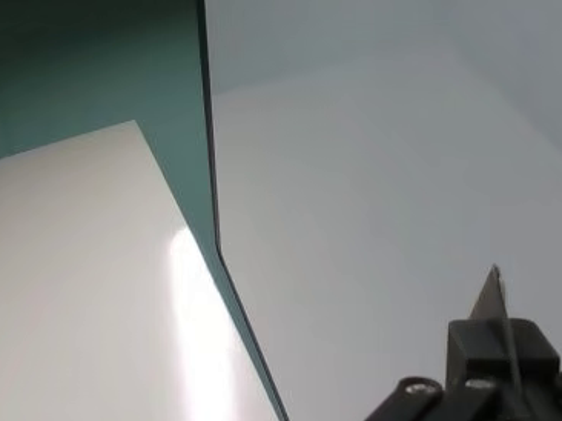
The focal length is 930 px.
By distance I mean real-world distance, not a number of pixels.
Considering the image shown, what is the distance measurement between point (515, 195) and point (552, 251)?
0.021 meters

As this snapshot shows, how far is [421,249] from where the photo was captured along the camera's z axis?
38.9 cm

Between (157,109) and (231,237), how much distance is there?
1124mm

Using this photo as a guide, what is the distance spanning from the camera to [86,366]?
1507 millimetres

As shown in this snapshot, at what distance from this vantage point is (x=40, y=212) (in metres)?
1.732

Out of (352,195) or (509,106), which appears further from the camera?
(352,195)

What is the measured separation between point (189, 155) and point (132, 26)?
41.7cm

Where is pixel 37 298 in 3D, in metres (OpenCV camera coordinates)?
(-0.420, 0.152, 1.601)

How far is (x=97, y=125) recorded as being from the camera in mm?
1953

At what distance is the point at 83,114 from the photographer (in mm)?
1970

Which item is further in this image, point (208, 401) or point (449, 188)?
point (208, 401)

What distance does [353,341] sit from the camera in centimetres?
55.3

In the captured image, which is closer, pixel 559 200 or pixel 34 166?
pixel 559 200

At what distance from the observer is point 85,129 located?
1947 millimetres

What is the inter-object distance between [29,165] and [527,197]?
1.638 metres

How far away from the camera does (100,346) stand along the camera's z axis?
5.025ft

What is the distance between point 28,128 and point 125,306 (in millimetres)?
560

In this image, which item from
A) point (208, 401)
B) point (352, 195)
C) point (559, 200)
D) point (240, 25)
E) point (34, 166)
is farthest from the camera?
point (34, 166)

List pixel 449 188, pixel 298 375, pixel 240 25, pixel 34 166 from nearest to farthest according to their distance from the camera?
1. pixel 449 188
2. pixel 240 25
3. pixel 298 375
4. pixel 34 166

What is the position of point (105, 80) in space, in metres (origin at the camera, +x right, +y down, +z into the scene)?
(-0.387, -0.285, 2.030)

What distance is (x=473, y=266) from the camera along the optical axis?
341mm

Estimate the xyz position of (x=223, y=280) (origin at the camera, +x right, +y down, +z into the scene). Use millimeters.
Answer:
(-105, 127, 1683)

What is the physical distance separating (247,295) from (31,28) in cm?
142.7
